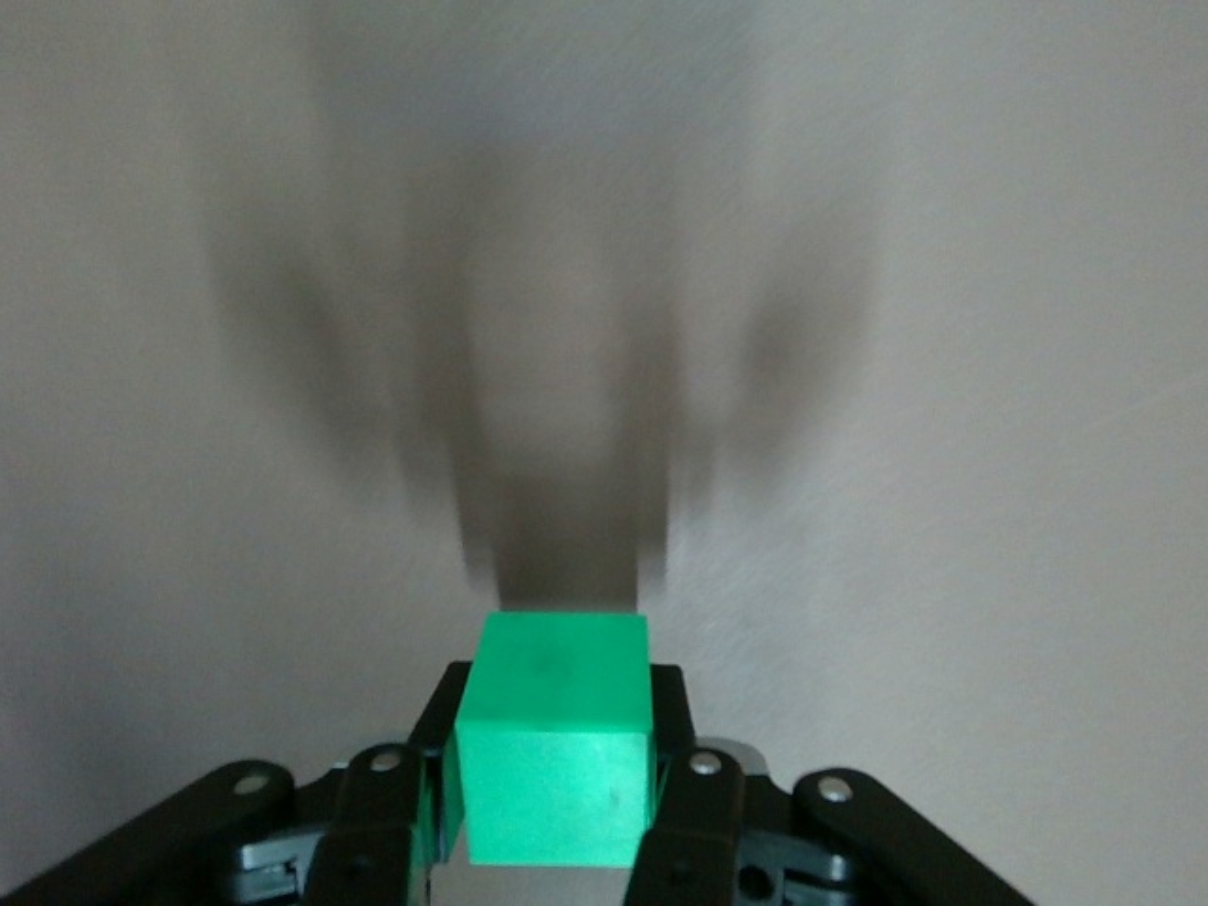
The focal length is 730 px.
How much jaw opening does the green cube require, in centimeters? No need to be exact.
3 centimeters

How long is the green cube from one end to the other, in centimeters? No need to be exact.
5 centimeters

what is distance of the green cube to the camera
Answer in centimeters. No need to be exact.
12 centimeters

